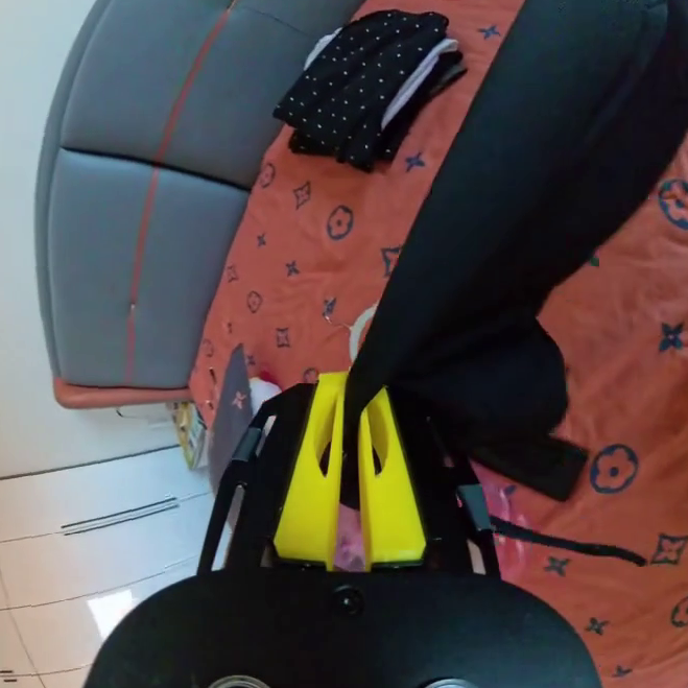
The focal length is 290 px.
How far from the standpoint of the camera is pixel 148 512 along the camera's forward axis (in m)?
1.543

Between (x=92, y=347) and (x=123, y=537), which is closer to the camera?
(x=92, y=347)

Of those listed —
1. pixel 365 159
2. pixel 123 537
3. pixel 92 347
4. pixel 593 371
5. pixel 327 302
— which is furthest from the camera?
pixel 123 537

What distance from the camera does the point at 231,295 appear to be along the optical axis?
843 millimetres

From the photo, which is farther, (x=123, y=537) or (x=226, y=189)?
(x=123, y=537)

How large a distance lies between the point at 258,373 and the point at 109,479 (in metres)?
1.824

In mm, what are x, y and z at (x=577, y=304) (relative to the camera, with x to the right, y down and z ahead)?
(283, -55, 291)

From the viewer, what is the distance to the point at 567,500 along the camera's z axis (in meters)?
0.285

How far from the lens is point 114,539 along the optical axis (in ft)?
4.203

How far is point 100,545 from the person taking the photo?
3.923ft

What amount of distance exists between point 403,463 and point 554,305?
0.346 metres

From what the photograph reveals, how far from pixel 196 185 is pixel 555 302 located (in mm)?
829

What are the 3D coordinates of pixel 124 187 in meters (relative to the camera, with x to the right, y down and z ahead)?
(-0.546, -0.413, 0.565)

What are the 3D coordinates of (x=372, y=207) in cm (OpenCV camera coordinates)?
(5.0, -24.0, 48.8)

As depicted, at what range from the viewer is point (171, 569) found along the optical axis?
4.472ft

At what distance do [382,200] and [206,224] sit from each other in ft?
1.786

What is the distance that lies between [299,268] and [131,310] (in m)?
0.619

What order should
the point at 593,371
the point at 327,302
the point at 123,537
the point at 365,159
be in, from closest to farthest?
the point at 593,371
the point at 365,159
the point at 327,302
the point at 123,537

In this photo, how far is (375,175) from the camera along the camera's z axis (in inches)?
18.85

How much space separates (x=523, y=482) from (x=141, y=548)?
2207 mm

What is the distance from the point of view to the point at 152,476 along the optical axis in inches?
67.76

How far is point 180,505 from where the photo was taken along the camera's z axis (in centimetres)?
169.1

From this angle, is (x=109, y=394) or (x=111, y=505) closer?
(x=109, y=394)
